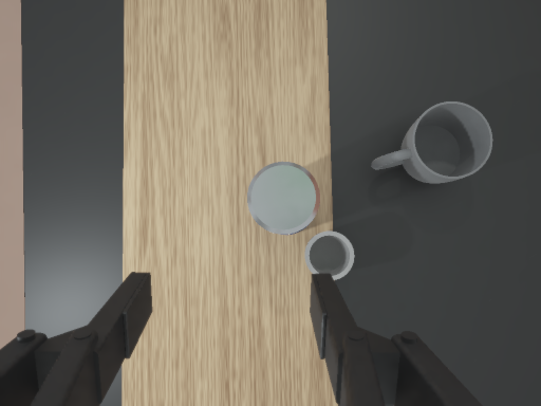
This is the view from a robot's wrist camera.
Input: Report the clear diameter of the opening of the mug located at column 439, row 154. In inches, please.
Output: 3 in
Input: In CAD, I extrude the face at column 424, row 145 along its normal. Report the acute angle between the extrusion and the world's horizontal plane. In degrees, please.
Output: 90°
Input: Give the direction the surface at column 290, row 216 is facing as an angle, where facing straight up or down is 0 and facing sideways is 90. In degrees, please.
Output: 0°
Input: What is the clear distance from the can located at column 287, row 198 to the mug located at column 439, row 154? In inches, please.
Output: 3 in
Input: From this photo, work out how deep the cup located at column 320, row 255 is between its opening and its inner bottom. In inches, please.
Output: 2 in
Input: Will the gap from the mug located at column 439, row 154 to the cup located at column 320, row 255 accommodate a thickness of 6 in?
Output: no
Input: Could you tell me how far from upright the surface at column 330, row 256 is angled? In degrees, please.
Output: 90°
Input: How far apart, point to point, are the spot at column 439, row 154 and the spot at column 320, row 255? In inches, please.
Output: 7 in
